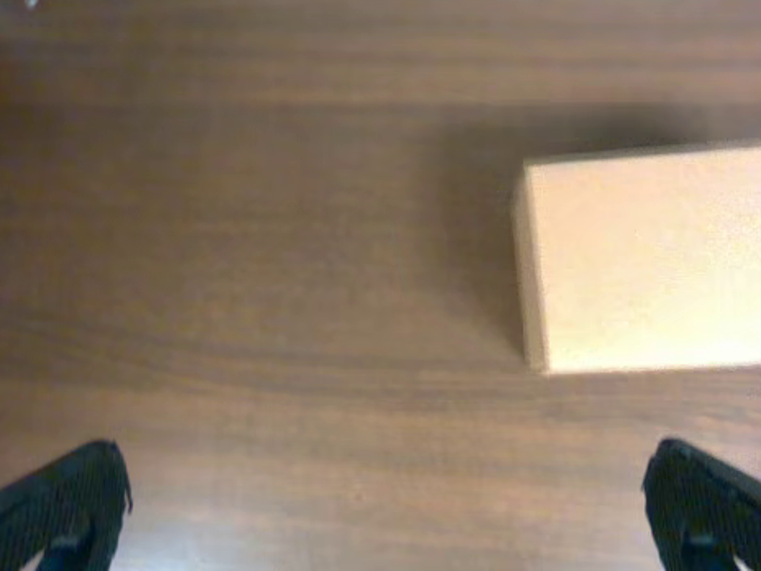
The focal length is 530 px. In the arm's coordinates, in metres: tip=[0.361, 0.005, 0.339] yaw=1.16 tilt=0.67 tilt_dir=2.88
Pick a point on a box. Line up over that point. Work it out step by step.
Box: at (692, 250)
Where the gripper would land: (443, 406)
Offset right in the picture ~ 0.158 m
Offset up in the picture ~ 0.098 m
Picture right, in the arm's axes = (cos(yaw), sin(yaw)) = (cos(1.16), sin(1.16)) = (0.399, 0.917)
Picture up, in the arm's axes = (-sin(yaw), cos(yaw)) = (-0.917, 0.399)
Move = offset right * picture right + offset up * picture up = 0.158 * (0.399, 0.917) + 0.098 * (-0.917, 0.399) = (-0.027, 0.184) m
Target = tip + move = (0.361, 0.005) + (-0.027, 0.184) = (0.334, 0.189) m
Length of the move = sqrt((-0.027)**2 + 0.184**2) = 0.186 m
Lined up before moving (within 0.02 m)? 0.186 >= 0.02, so no
